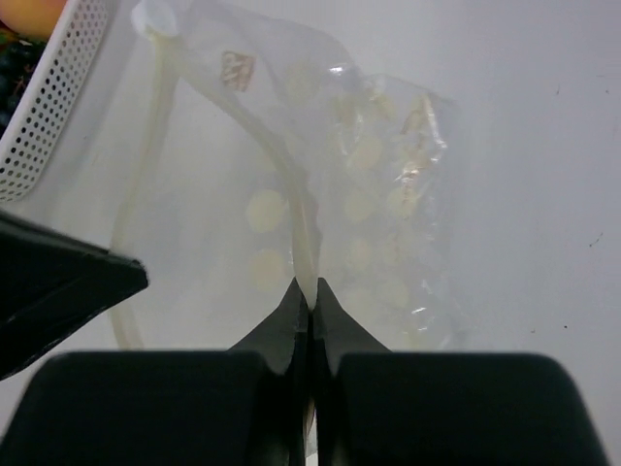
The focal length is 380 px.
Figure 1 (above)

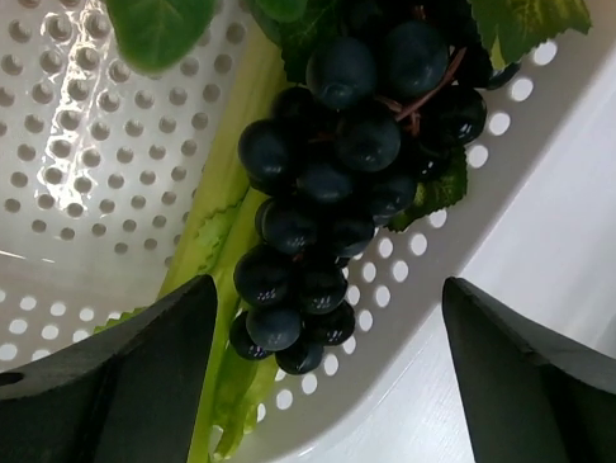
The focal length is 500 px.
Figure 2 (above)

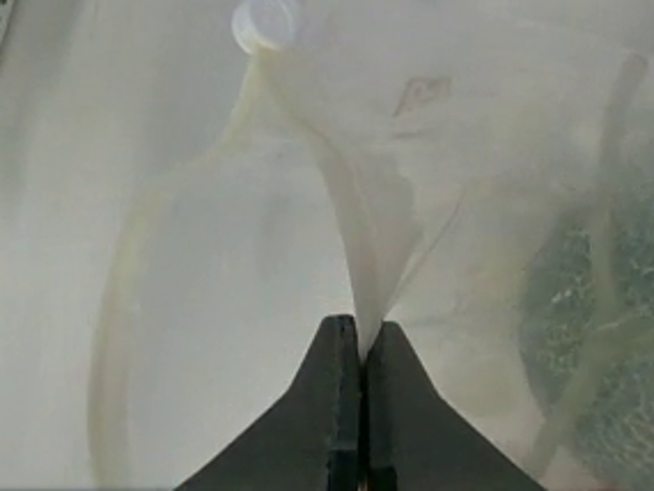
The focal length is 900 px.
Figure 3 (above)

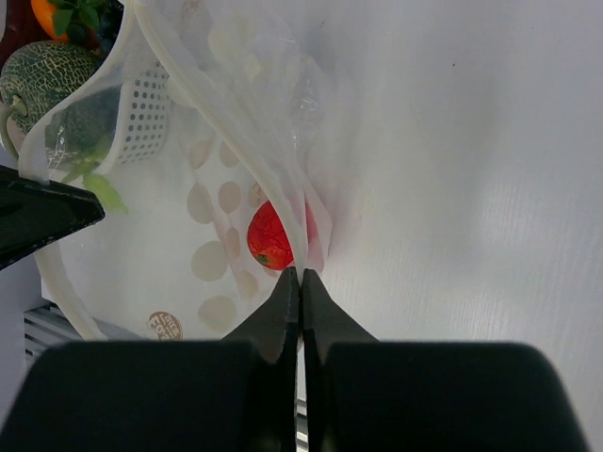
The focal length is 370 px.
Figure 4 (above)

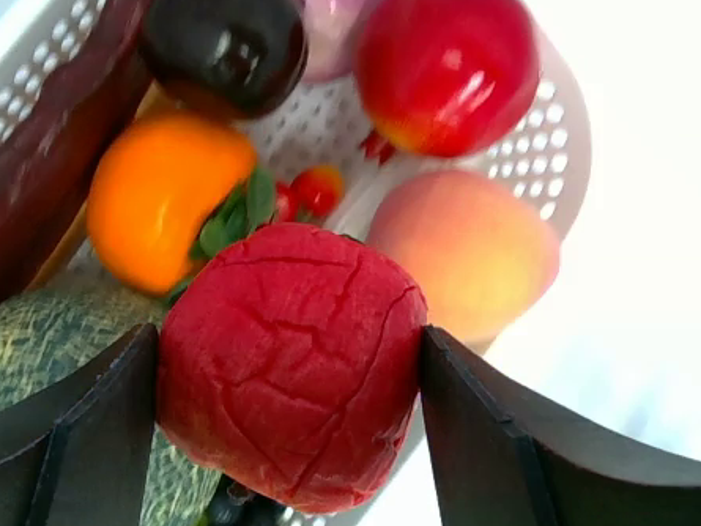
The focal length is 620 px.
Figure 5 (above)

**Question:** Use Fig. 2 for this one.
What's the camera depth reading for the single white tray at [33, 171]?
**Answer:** 0.193 m

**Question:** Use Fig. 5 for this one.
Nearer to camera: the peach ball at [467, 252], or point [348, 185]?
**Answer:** the peach ball at [467, 252]

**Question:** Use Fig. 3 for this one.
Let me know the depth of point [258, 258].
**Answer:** 0.439 m

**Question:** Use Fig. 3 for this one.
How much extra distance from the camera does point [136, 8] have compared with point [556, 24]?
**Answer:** 0.081 m

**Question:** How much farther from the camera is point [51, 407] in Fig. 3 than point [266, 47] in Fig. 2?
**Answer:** 0.325 m

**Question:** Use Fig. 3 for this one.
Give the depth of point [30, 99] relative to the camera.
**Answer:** 0.493 m

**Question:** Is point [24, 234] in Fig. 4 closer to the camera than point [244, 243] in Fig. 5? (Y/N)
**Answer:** N

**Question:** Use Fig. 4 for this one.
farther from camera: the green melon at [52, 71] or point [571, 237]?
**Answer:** the green melon at [52, 71]

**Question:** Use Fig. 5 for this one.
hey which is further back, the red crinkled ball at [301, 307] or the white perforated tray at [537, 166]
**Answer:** the white perforated tray

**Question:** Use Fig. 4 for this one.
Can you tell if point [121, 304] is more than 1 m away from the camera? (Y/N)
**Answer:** N

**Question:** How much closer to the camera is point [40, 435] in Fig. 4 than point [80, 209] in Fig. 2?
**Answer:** 0.174 m

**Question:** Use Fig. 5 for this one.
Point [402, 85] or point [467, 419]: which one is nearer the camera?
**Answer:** point [467, 419]

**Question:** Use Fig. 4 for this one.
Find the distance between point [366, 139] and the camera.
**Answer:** 0.349 m

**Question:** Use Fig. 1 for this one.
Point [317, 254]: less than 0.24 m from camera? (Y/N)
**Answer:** N

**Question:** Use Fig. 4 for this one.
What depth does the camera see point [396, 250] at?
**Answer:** 0.350 m

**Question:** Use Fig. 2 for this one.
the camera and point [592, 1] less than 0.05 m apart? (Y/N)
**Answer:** N

